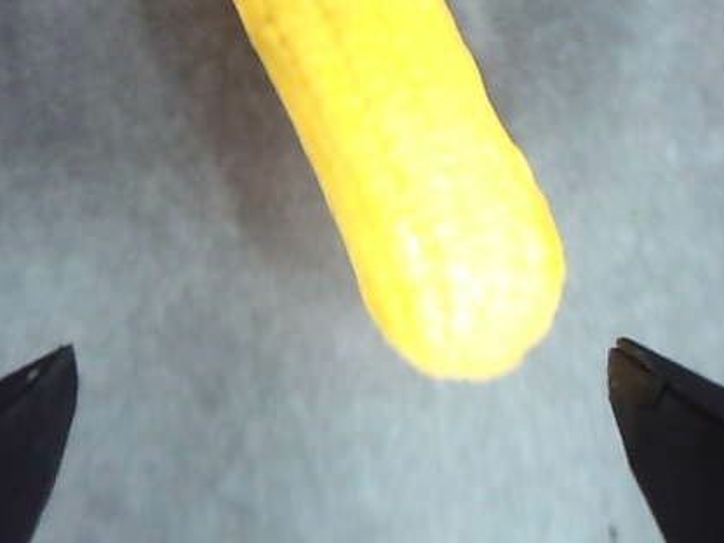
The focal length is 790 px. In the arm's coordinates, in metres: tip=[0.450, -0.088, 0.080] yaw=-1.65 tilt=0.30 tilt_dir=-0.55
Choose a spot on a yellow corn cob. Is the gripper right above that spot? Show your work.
Yellow corn cob: pixel (376, 87)
Where the gripper would land: (307, 288)
Gap right in the image ~ 0.009 m
Gap up in the image ~ 0.049 m
Image right, in the arm's axes = (cos(yaw), sin(yaw)) = (cos(-1.65), sin(-1.65)) = (-0.079, -0.997)
Image up, in the arm's axes = (-sin(yaw), cos(yaw)) = (0.997, -0.079)
Move = gap right * image right + gap up * image up = 0.009 * (-0.079, -0.997) + 0.049 * (0.997, -0.079) = (0.048, -0.013) m
Goal = tip + move = (0.450, -0.088) + (0.048, -0.013) = (0.498, -0.101) m
Distance to move = sqrt(0.048**2 + (-0.013)**2) = 0.050 m
Lined up (within 0.02 m)? 0.050 >= 0.02, so no
